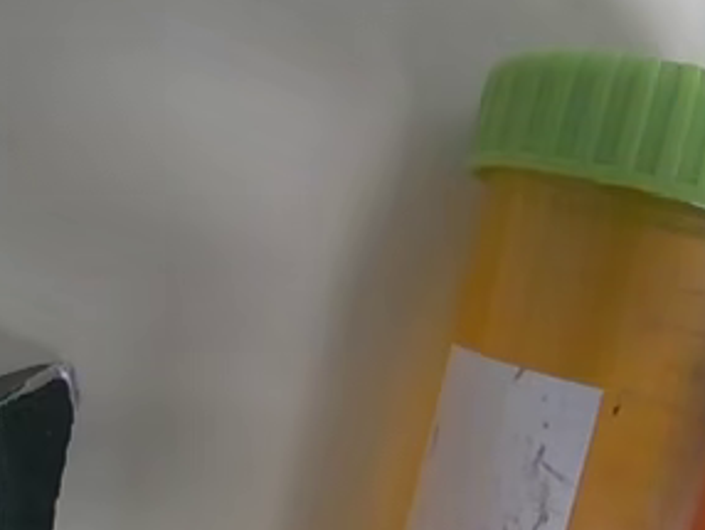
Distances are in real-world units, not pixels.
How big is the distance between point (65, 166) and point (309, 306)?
30 mm

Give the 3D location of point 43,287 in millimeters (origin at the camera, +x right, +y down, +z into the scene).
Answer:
(-32, 2, 99)

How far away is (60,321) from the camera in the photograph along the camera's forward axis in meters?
0.10

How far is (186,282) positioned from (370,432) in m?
0.03

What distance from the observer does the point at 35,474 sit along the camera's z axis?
0.09 metres

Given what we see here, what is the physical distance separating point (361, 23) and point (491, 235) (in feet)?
0.09

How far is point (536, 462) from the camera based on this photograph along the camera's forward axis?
0.302 ft

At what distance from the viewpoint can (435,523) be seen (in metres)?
0.10

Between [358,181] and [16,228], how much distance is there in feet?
0.12

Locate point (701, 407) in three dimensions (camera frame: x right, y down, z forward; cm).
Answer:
(3.4, 1.4, 9.6)

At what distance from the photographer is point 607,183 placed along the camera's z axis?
9.2 cm

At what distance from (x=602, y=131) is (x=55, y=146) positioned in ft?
0.18

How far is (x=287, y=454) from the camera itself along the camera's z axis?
0.11 m

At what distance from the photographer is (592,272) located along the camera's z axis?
3.67 inches

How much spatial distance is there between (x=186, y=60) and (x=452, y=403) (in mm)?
45

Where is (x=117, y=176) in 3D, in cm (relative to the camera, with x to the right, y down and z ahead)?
(-2.4, -0.9, 10.1)

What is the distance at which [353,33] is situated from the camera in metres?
0.11

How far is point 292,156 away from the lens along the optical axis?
106 millimetres
